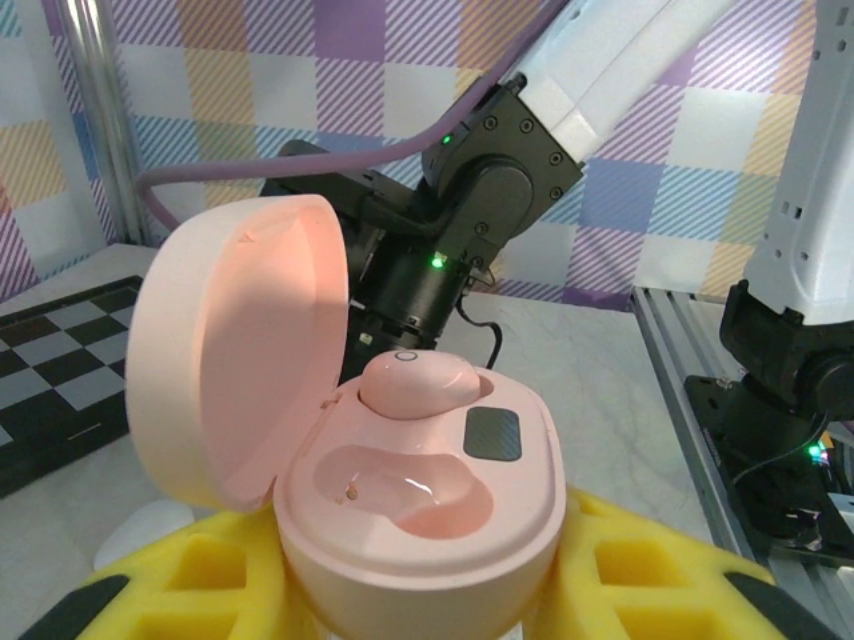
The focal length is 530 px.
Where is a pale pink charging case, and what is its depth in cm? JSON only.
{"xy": [416, 539], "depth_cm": 5.8}
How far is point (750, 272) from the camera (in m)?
0.37
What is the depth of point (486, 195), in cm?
24.5
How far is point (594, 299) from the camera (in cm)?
72.9
